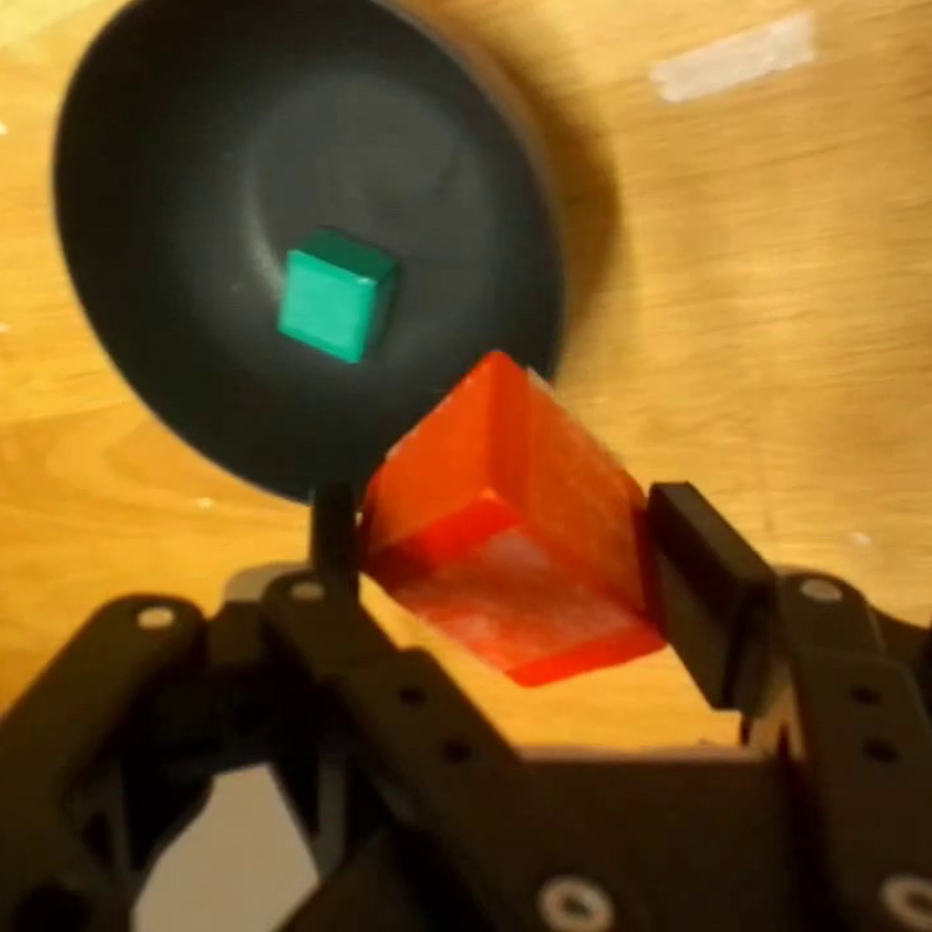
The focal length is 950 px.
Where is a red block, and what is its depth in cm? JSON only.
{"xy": [518, 531], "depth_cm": 13.3}
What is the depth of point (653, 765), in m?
0.10
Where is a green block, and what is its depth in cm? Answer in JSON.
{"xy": [335, 300], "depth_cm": 33.5}
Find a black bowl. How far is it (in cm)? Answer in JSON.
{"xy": [143, 209], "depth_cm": 35.3}
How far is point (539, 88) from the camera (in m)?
0.29
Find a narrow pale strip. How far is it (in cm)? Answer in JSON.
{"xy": [732, 58], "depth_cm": 26.6}
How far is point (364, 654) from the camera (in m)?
0.10
